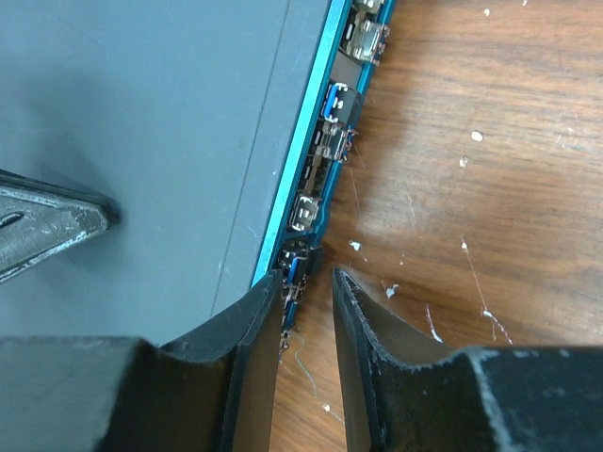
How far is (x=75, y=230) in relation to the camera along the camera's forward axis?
177 mm

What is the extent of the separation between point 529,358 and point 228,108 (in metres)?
0.14

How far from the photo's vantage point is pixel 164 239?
0.17 m

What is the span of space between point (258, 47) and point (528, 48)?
95 mm

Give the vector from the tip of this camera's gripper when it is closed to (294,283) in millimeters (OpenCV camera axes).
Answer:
(-5, 4, 7)

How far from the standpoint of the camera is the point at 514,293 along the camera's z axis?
0.455 ft

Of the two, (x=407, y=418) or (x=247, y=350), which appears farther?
(x=247, y=350)

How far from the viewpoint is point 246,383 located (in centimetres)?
6.5

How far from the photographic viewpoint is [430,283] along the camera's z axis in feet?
0.51

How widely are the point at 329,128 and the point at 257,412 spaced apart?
104 millimetres

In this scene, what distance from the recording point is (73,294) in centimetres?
22.2

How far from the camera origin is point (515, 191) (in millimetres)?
135

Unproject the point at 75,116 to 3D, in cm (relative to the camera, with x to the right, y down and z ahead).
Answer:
(-12.6, -6.2, 19.8)

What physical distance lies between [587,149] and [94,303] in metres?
0.24

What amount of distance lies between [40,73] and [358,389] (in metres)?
0.25

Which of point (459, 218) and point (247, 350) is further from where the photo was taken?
point (459, 218)

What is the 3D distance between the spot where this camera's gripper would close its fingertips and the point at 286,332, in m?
0.04

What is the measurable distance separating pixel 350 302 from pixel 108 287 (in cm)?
15.6

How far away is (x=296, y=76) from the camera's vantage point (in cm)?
12.7

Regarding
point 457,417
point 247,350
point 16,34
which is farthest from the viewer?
point 16,34

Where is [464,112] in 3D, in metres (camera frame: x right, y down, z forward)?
(0.059, -0.046, 0.141)

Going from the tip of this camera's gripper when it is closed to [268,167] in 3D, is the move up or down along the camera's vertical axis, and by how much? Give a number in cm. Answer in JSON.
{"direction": "up", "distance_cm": 4.2}

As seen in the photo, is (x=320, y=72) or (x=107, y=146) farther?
(x=107, y=146)

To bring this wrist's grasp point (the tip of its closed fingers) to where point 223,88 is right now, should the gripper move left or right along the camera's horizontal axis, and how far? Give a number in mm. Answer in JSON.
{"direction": "left", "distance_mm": 32}

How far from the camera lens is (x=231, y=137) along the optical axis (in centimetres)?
14.5

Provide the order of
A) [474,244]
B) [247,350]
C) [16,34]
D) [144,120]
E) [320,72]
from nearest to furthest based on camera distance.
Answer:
[247,350], [320,72], [474,244], [144,120], [16,34]

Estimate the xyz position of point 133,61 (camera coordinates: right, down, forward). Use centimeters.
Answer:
(-8.1, -7.9, 17.0)
